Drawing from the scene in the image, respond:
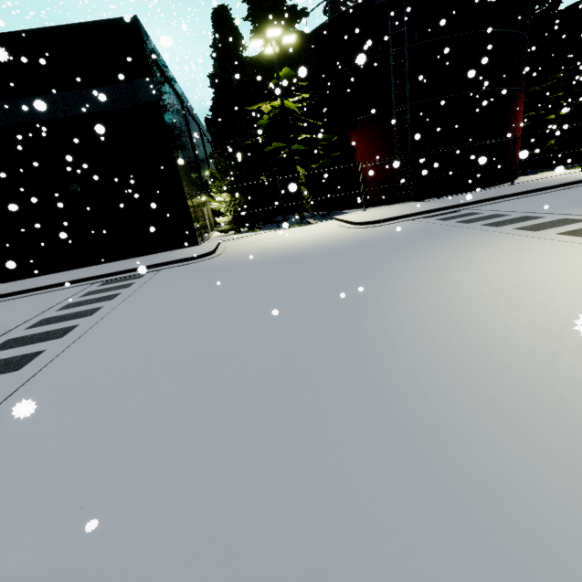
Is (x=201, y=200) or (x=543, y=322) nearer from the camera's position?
(x=543, y=322)

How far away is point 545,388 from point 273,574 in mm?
3089

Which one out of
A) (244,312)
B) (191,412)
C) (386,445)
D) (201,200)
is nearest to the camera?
(386,445)

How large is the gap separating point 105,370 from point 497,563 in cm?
558

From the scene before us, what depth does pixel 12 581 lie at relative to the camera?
7.15 feet

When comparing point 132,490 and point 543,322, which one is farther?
point 543,322

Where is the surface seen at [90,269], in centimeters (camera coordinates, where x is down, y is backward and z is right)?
(-110, -1536, -1050)

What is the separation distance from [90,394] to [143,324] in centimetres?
264

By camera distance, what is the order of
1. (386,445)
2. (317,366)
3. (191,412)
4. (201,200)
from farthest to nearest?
(201,200), (317,366), (191,412), (386,445)

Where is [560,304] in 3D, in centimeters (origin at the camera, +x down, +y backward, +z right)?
(21, -452, 418)

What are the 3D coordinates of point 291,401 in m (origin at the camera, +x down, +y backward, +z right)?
(1.32, -3.50, 0.01)

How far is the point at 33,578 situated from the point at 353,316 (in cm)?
472

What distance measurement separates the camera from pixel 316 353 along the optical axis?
4416 mm

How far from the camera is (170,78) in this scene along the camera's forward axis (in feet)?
62.4

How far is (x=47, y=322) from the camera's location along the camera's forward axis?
864 cm

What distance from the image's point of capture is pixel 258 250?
1363 centimetres

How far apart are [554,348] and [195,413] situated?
4473mm

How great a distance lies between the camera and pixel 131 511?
2550 mm

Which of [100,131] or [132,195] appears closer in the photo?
[100,131]

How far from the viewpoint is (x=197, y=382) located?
4258 millimetres

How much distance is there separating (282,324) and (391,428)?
3012mm

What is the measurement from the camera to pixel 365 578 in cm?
184

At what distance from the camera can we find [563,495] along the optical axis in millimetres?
2080
